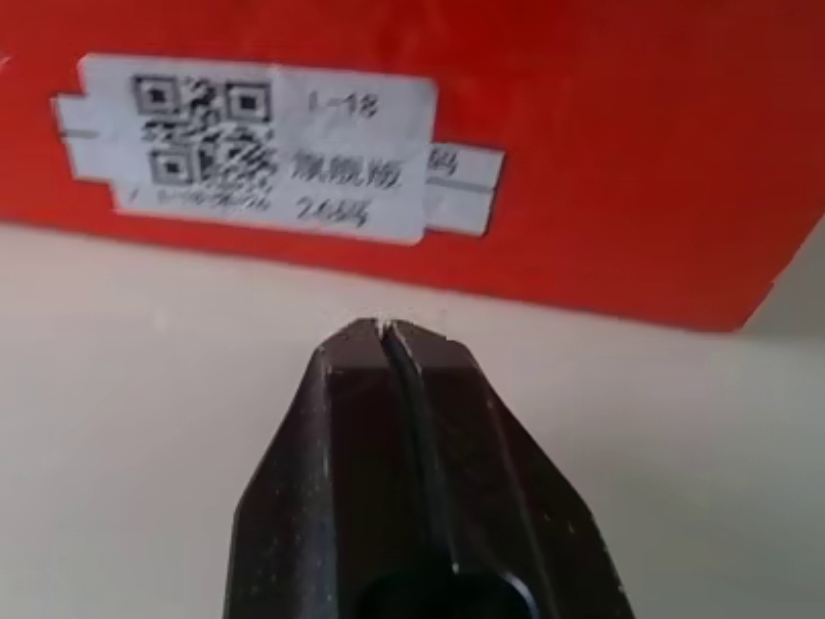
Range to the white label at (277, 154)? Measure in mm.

about 125 millimetres

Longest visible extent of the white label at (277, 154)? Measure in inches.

about 2.8 inches

